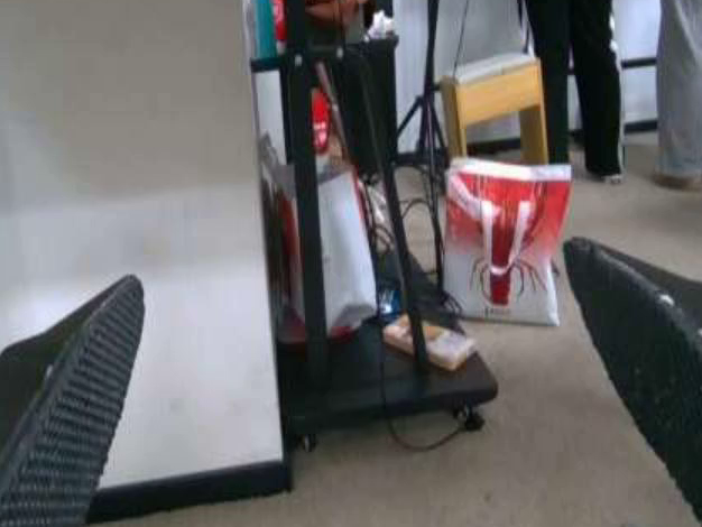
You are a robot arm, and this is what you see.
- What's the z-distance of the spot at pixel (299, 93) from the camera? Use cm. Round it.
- Roughly 94 cm
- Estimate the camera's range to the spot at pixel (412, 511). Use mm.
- Roughly 924 mm
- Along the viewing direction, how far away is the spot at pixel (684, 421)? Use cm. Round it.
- Roughly 9 cm
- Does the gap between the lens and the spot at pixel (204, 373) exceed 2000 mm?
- No
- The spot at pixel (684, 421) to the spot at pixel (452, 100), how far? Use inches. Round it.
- Roughly 86 in
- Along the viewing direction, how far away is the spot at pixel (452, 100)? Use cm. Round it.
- Roughly 219 cm
